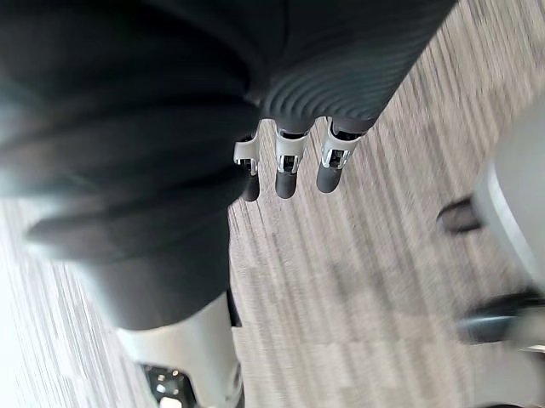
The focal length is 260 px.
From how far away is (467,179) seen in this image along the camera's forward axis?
0.476 metres

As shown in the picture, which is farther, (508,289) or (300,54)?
(508,289)

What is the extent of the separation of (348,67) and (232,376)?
99 millimetres

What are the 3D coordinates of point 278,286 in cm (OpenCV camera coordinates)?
(3.1, 18.8, 66.9)

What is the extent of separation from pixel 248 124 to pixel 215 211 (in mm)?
24

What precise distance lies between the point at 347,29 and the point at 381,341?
2.108 feet

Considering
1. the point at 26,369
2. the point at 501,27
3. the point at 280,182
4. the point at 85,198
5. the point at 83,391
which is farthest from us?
the point at 26,369

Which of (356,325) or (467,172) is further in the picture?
(356,325)

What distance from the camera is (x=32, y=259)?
1.267 metres

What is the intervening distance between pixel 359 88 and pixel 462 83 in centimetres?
53.5

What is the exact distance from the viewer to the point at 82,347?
1.125 m

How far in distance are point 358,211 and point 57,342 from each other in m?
1.503

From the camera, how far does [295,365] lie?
0.664 m

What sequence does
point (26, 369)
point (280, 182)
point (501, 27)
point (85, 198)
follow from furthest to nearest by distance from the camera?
point (26, 369)
point (501, 27)
point (280, 182)
point (85, 198)

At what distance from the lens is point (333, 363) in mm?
618

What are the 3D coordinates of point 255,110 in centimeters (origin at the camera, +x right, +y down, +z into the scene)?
(-0.3, -2.7, 6.8)

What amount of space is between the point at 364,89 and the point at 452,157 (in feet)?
1.676

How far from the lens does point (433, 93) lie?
0.484m

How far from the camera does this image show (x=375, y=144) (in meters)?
0.538

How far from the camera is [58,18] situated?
1.41 inches

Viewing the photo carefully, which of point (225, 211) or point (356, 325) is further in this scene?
point (356, 325)

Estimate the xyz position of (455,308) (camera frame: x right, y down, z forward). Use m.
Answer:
(0.369, 0.183, 0.504)

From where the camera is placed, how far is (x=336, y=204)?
58.4 centimetres
